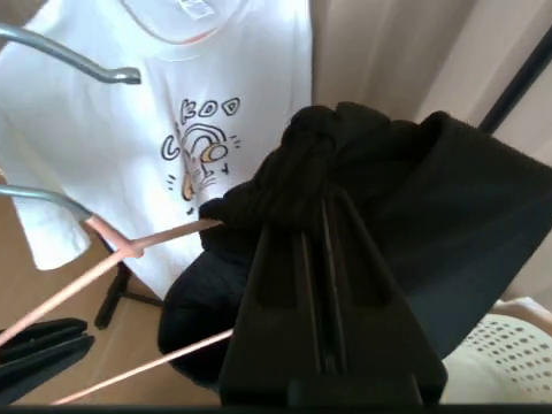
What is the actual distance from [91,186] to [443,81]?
1.778ft

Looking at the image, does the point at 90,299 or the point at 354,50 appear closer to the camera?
the point at 354,50

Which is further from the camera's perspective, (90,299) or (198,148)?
(90,299)

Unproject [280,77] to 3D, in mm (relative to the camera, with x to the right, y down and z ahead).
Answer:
(6, -204, 583)

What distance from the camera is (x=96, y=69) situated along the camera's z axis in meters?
0.362

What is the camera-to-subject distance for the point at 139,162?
49.9 cm

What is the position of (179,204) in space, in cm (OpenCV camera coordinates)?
(-15.5, -0.4, 59.8)

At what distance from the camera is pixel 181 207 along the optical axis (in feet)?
1.984

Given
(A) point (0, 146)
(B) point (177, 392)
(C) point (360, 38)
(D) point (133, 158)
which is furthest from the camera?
(B) point (177, 392)

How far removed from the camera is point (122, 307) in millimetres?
1211

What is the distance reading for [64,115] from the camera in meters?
0.406

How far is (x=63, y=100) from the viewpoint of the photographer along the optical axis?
393 mm

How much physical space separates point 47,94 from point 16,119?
45mm

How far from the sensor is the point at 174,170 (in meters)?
0.537

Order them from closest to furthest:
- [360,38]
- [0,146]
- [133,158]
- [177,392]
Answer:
[0,146] → [133,158] → [360,38] → [177,392]

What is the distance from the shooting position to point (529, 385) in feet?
3.395

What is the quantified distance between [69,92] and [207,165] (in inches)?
12.37

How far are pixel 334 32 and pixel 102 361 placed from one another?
3.612 feet

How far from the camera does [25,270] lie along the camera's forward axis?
1260mm

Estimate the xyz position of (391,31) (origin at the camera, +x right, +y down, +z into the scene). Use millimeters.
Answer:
(189, -287, 599)

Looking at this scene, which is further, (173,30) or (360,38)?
(360,38)

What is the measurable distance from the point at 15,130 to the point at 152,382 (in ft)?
3.001

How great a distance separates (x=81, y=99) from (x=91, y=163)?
0.295 feet
